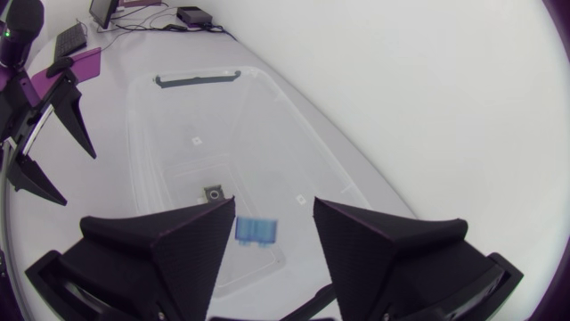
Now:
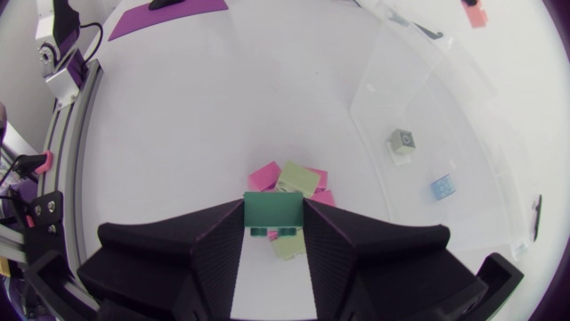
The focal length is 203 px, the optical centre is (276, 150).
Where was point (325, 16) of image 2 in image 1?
[183, 65]
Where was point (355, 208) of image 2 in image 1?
hidden
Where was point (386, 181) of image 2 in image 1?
hidden
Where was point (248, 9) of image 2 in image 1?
[114, 73]
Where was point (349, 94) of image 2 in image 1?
[170, 154]
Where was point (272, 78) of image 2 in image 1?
[108, 152]
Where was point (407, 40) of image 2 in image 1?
[197, 95]
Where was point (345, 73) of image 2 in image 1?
[173, 132]
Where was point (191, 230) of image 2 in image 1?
on the gripper
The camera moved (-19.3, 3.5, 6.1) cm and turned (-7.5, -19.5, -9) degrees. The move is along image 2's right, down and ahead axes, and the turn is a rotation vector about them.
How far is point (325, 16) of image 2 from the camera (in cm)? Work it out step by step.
Match in image 1: (183, 65)
Lens distortion: too large to triangulate
Depth by eye ≈ 49.6 cm
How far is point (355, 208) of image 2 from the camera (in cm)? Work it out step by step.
Match in image 1: hidden, so can't triangulate
Depth by eye ≈ 22.4 cm
